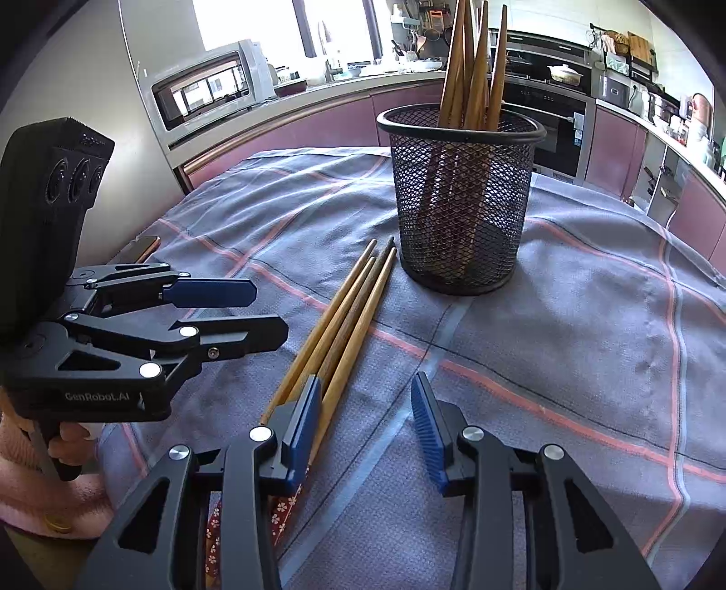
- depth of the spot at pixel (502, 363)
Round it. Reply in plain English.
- The image puts the spot at pixel (502, 363) at a depth of 13 cm.
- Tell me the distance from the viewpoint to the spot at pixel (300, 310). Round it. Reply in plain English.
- The camera is separated from the spot at pixel (300, 310) by 17 cm.
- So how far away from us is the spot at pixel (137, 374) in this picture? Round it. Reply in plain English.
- By my estimate, the spot at pixel (137, 374) is 6 cm from the camera.
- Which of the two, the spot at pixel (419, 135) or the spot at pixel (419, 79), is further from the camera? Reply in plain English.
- Between the spot at pixel (419, 135) and the spot at pixel (419, 79), the one lying at greater depth is the spot at pixel (419, 79).
